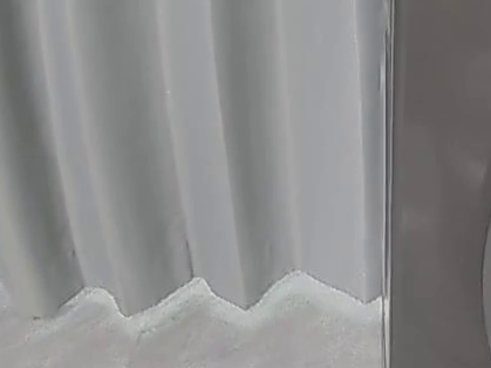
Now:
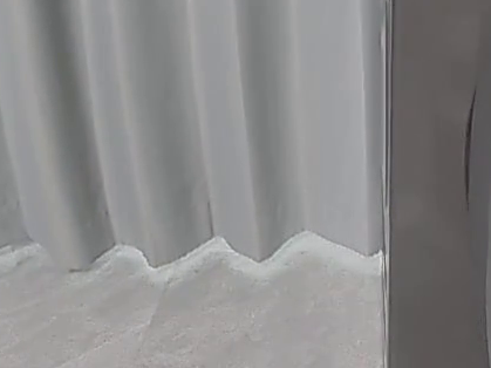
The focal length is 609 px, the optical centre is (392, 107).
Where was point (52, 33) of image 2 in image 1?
[6, 53]
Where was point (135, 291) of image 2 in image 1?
[105, 342]
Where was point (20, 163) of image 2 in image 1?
out of view
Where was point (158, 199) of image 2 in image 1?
[129, 241]
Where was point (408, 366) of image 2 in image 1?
out of view
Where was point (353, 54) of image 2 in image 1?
[349, 79]
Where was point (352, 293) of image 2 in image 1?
[347, 349]
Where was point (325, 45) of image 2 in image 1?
[317, 68]
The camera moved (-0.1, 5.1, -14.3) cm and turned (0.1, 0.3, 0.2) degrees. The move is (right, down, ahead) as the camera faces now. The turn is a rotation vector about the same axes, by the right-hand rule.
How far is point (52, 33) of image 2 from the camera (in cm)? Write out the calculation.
Same point in image 1: (6, 53)
Lens distortion: too large to triangulate
Depth ≈ 97.3 cm
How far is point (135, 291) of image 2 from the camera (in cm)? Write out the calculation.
Same point in image 1: (105, 342)
Lens distortion: too large to triangulate
Depth ≈ 105.3 cm
